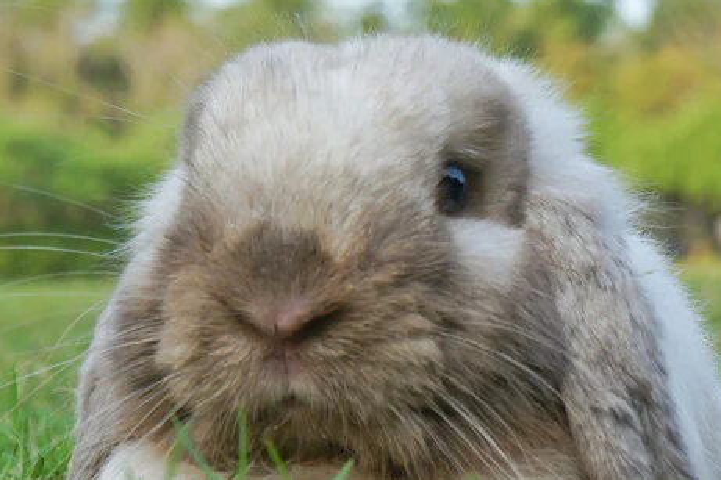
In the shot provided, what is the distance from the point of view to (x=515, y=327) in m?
2.35

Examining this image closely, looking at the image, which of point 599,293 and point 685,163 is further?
point 685,163

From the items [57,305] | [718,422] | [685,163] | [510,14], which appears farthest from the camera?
[685,163]

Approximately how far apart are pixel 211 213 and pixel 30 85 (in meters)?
34.2

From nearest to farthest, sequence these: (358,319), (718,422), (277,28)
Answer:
(358,319), (718,422), (277,28)

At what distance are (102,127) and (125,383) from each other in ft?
102

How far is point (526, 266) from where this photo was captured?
96.2 inches

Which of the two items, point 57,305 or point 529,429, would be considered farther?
point 57,305

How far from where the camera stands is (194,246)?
238cm

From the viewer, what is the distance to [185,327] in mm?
2290

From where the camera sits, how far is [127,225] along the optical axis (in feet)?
9.87

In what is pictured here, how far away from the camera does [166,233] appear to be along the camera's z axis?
8.32 feet

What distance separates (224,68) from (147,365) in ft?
2.61

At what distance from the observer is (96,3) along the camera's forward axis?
3942 centimetres

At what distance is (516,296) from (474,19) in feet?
3.96

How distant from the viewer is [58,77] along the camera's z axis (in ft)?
106

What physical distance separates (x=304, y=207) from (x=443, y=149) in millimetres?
389

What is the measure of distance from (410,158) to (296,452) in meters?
0.60

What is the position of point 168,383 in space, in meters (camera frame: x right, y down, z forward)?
(-0.36, 0.27, 2.36)

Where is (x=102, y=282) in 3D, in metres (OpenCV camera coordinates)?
(-0.63, 0.10, 3.06)

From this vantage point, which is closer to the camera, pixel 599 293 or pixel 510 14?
pixel 599 293

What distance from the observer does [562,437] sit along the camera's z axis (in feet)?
7.92

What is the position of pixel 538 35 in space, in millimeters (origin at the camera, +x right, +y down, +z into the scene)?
(1737, -2005, 12602)
